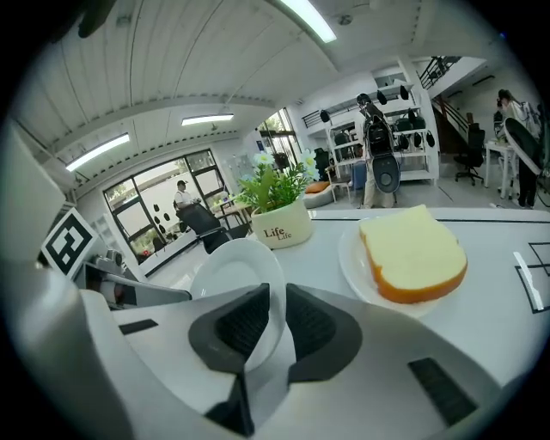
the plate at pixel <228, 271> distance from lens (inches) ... 6
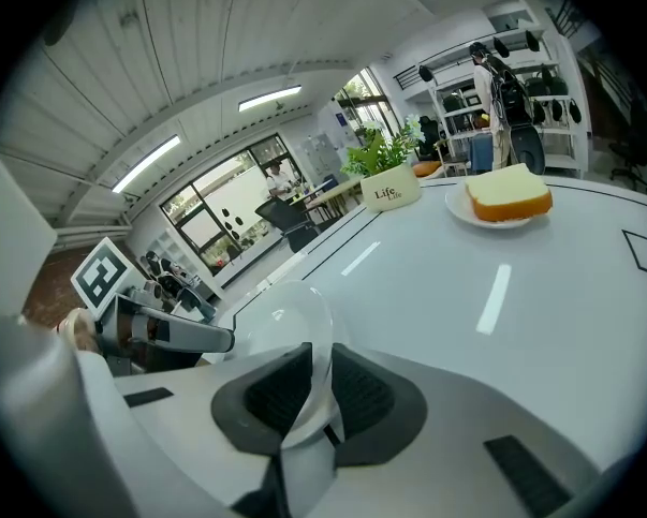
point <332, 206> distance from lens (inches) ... 68
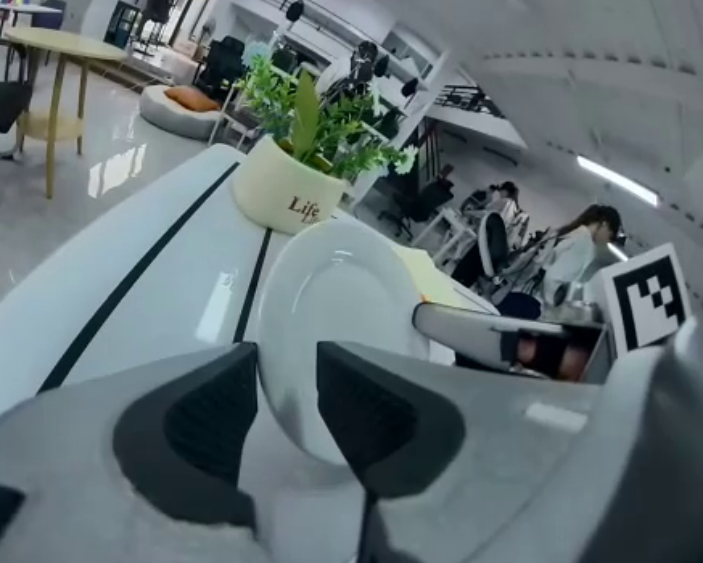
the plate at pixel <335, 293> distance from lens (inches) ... 6
